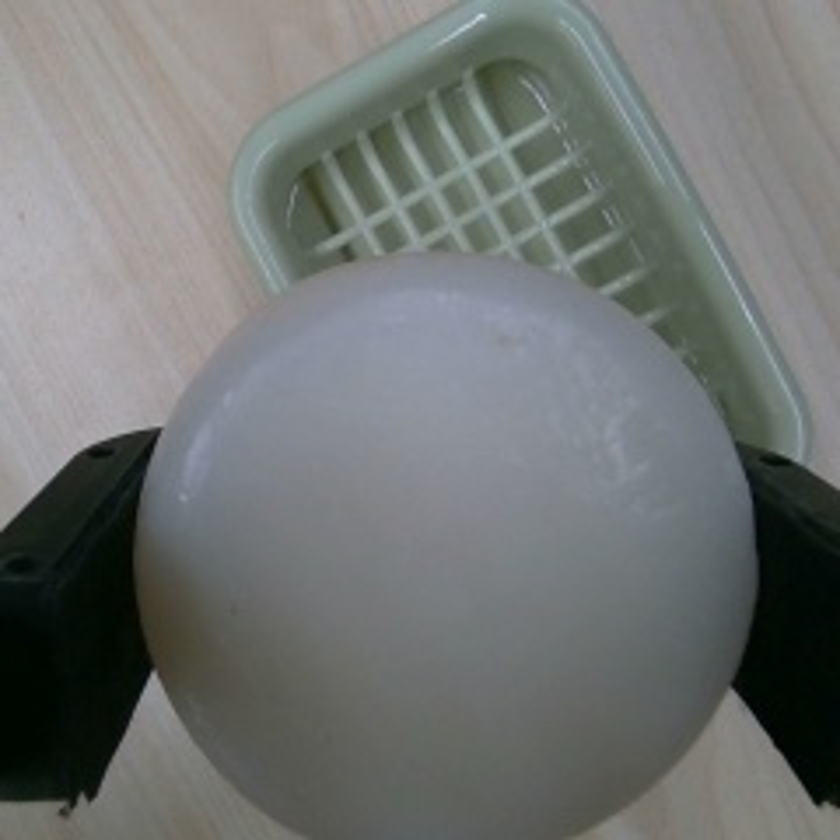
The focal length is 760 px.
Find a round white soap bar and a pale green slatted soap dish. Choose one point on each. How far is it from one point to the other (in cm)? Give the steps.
Round white soap bar: at (446, 568), depth ~ 7.0 cm
Pale green slatted soap dish: at (481, 148), depth ~ 16.6 cm
Difference across the image ~ 7.6 cm
Depth difference = 16.6 - 7.0 = 9.6 cm
Straight-line distance = sqrt(difference across the image**2 + depth difference**2) = sqrt(7.6**2 + 9.6**2) = 12.2 cm
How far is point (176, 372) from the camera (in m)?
0.19
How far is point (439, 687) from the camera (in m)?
0.07
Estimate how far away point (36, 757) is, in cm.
6.8
